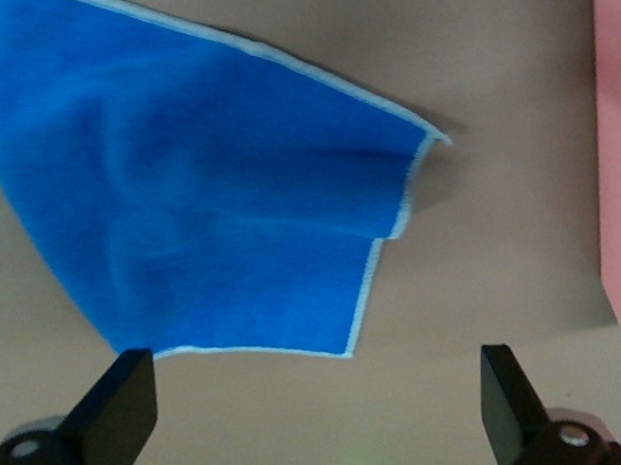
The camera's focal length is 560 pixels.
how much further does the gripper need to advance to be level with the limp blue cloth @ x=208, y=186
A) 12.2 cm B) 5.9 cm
A) 12.2 cm
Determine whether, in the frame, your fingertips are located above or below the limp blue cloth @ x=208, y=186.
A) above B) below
B) below
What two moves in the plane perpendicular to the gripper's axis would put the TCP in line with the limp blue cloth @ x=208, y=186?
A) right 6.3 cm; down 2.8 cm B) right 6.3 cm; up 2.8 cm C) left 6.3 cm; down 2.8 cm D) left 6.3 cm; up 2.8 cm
D) left 6.3 cm; up 2.8 cm
